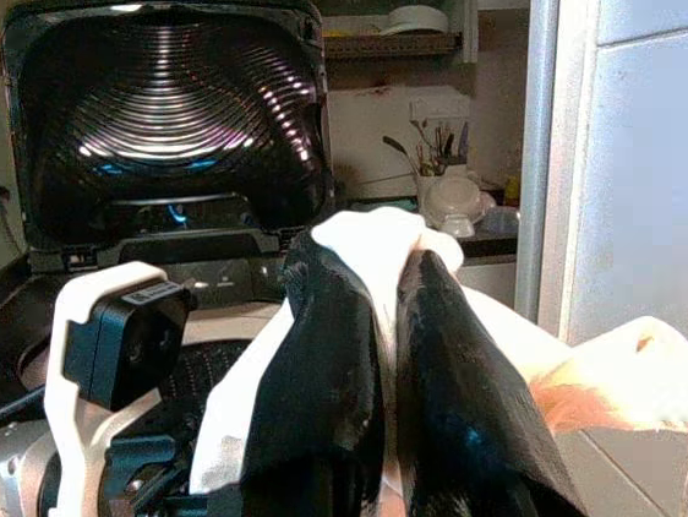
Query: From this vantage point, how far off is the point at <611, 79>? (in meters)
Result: 0.305 m
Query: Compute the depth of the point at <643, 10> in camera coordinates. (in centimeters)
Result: 27.9 cm
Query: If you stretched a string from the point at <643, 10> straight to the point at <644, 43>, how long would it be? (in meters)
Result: 0.019 m
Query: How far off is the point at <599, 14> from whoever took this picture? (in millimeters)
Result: 313 mm
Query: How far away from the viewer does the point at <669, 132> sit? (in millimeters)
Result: 267 mm
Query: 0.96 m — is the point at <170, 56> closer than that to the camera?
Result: yes
